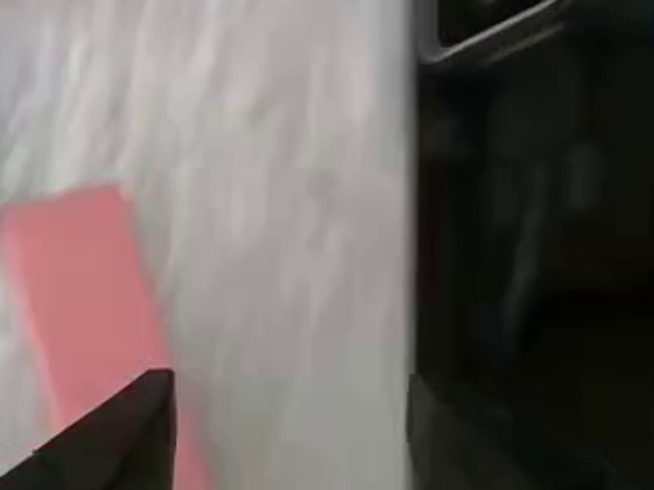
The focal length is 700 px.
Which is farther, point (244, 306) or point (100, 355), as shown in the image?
point (244, 306)

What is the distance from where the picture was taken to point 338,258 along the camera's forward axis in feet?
0.58

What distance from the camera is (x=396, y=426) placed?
0.18m

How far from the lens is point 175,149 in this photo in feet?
0.52

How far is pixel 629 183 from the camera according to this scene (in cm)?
17.4

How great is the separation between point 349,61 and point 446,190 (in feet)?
0.14

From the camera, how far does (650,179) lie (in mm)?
177

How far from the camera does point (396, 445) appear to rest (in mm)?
177

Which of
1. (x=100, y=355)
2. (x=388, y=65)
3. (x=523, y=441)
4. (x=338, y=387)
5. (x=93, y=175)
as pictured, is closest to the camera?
(x=523, y=441)

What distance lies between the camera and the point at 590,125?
0.554ft

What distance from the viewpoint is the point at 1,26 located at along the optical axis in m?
0.14

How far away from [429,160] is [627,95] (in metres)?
0.05

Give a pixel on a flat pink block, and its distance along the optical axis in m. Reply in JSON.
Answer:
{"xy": [78, 301], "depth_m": 0.128}

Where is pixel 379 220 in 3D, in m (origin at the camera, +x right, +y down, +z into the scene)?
(0.013, -0.006, 0.186)

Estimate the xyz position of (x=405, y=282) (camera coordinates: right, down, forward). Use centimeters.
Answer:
(1.9, 1.0, 18.6)

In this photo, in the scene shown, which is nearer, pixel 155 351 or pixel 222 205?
pixel 155 351

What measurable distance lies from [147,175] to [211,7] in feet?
0.15

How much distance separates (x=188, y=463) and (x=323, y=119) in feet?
0.30
